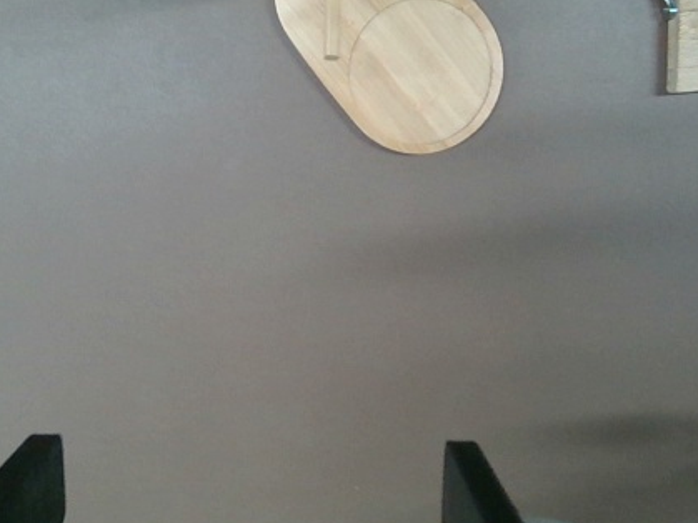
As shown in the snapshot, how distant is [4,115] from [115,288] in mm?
181

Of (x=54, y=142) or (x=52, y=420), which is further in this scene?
(x=52, y=420)

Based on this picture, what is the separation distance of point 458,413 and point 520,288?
133 mm

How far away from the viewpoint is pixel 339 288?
59.3cm

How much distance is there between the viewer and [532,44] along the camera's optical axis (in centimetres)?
55.1

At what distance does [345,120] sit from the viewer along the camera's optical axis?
0.556 meters

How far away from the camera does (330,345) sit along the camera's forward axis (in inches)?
23.84

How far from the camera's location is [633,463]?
0.655m

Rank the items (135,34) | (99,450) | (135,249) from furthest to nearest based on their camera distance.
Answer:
(99,450), (135,249), (135,34)

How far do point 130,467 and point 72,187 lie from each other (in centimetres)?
27.8

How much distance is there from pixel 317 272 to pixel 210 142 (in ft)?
0.491

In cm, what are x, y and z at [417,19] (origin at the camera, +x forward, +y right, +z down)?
(53.1, 5.6, -20.0)

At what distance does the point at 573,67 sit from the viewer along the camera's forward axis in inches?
21.98

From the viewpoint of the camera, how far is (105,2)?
0.517 metres

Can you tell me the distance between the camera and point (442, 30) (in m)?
0.535

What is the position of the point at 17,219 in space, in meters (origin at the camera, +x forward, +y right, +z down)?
(0.556, -0.298, -0.038)

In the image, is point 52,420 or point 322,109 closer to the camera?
point 322,109

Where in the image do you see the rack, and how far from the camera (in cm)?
(415, 60), 53.9 cm
